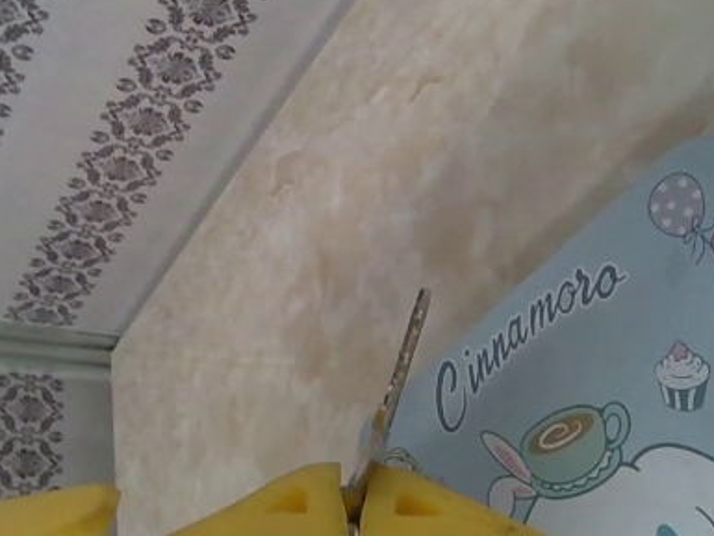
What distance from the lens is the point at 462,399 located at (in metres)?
0.240

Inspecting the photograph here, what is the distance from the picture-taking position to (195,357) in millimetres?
608

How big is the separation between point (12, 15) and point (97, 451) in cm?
46.1

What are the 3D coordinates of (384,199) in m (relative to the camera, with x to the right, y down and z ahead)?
(0.016, -0.040, 0.424)

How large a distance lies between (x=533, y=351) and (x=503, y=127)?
0.165m

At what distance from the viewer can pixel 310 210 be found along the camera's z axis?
0.493m

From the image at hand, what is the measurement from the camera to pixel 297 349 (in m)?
0.477

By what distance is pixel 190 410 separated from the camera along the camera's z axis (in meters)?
0.597

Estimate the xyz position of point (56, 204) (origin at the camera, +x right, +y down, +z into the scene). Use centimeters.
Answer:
(-27.0, -5.7, 65.1)

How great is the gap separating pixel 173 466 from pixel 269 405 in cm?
16.1

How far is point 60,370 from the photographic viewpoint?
80.6 cm

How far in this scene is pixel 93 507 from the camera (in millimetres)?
121

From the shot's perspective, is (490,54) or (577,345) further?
(490,54)

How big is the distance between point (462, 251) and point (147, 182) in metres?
0.380

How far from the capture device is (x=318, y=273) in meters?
0.472

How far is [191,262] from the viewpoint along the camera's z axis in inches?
25.44

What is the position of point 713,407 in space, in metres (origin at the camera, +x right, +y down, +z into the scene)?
(0.084, 0.033, 0.173)

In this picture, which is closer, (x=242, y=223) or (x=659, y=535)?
(x=659, y=535)

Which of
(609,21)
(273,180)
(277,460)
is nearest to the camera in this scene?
(609,21)

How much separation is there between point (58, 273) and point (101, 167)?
15.9 centimetres

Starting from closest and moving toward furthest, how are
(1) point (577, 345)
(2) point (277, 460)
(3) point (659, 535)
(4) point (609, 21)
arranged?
1. (3) point (659, 535)
2. (1) point (577, 345)
3. (4) point (609, 21)
4. (2) point (277, 460)

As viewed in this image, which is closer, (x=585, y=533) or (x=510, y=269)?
(x=585, y=533)
